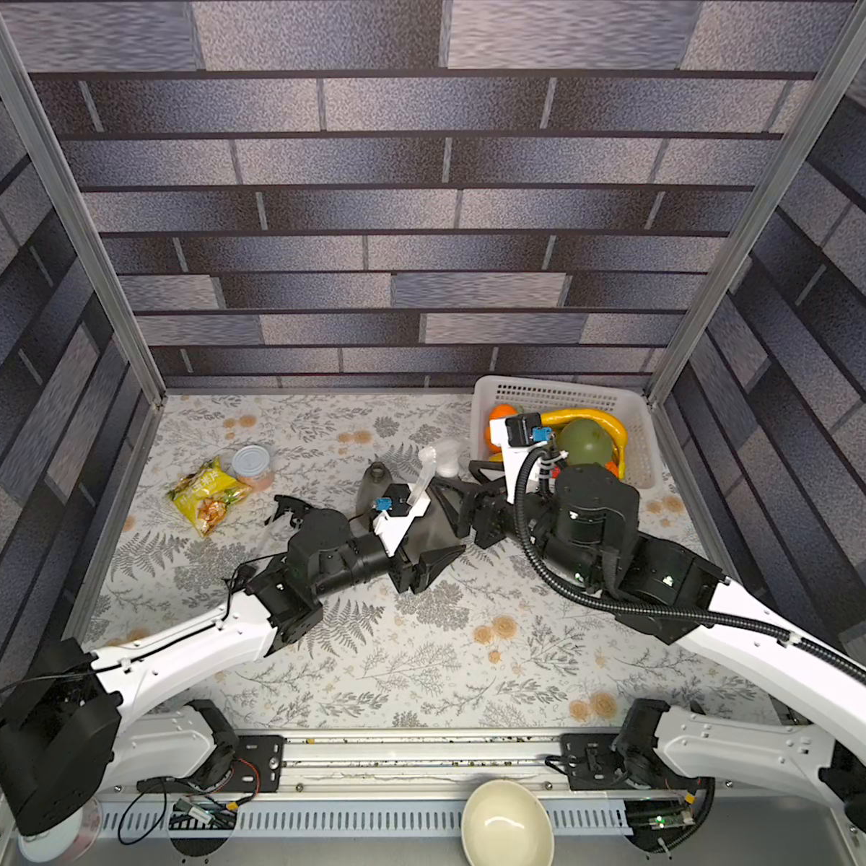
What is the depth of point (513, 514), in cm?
55.6
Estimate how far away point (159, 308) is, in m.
1.10
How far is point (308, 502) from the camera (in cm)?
104.1
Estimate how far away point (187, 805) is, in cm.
72.2
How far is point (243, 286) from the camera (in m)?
1.07
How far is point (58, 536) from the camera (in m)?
0.90
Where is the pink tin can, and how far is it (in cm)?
(250, 464), 102.9 cm
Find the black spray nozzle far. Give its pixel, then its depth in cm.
(284, 504), 102.7 cm
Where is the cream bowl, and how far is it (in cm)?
(505, 823), 70.4 cm
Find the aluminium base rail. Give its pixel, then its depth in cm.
(535, 760), 77.1 cm
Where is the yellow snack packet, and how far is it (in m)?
(205, 495), 1.007 m
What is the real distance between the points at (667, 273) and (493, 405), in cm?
42.7
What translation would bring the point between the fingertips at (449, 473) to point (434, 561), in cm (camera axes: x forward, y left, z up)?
-0.2, 1.9, -10.9
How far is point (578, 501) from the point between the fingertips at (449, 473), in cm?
20.8
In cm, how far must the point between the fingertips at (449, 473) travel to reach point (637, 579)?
24.3
